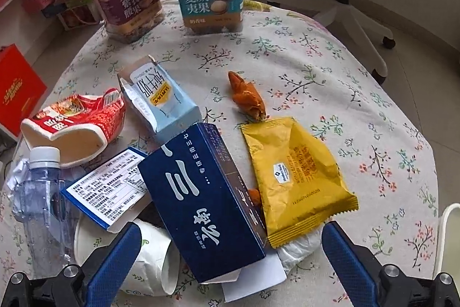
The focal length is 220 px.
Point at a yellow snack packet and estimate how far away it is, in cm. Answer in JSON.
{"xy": [297, 176], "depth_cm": 19.1}
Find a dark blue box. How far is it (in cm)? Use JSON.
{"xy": [204, 193], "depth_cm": 14.9}
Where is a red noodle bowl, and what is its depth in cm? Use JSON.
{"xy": [77, 129], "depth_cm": 14.7}
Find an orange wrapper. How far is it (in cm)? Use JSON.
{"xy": [246, 96], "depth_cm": 23.1}
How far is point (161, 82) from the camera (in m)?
0.231
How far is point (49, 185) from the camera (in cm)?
13.5
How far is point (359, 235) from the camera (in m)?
0.188
